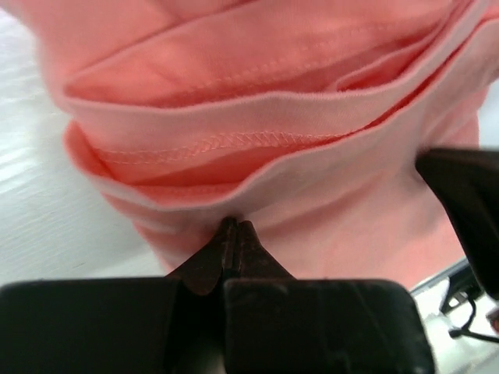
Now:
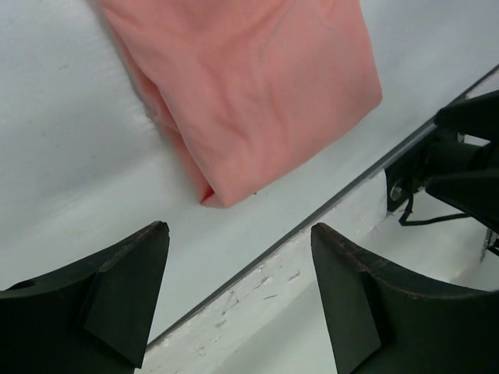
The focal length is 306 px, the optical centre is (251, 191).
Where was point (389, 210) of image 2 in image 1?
[442, 312]
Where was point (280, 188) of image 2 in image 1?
hidden
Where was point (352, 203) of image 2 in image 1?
hidden
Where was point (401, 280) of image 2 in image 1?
on the gripper
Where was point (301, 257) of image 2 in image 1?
hidden
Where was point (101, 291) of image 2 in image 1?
on the gripper
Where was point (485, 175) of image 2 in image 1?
moved
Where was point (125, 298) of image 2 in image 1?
on the gripper
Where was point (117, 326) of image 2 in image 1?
on the gripper
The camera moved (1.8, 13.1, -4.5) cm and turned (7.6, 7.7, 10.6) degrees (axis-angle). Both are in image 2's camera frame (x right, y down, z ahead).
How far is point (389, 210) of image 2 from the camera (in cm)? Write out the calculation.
In image 1: (442, 312)
Lens distortion: small
With the camera's turn undone = (442, 312) rotated by (-7.6, -7.7, -10.6) degrees = (419, 316)
Shift in y = 316 − 210 = 106 px
Pixels from centre = 316 − 191 = 125 px
Depth = (focal length × move down − pixels from centre × move ahead) / shift = (306 × 13.1 − 125 × (-4.5)) / 106 = (4008.6 − (-562.5)) / 106 = 4571.1 / 106 = 43.1 cm
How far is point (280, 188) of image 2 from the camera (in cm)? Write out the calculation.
In image 1: hidden, so can't triangulate
Depth by eye ≈ 29.1 cm
